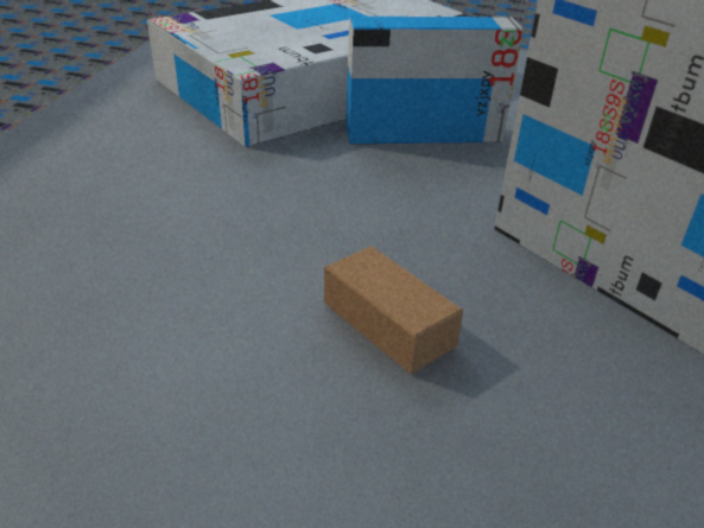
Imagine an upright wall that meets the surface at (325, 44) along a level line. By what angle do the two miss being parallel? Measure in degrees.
90 deg
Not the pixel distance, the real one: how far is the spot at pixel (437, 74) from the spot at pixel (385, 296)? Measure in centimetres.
17.5 cm
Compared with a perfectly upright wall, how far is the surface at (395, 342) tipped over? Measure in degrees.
0 deg
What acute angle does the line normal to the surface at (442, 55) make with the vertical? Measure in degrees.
90 deg
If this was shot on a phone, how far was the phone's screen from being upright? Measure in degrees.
36 deg
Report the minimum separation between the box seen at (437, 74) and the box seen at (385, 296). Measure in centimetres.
13.1 cm
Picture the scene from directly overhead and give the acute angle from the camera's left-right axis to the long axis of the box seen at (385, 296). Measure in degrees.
51 deg
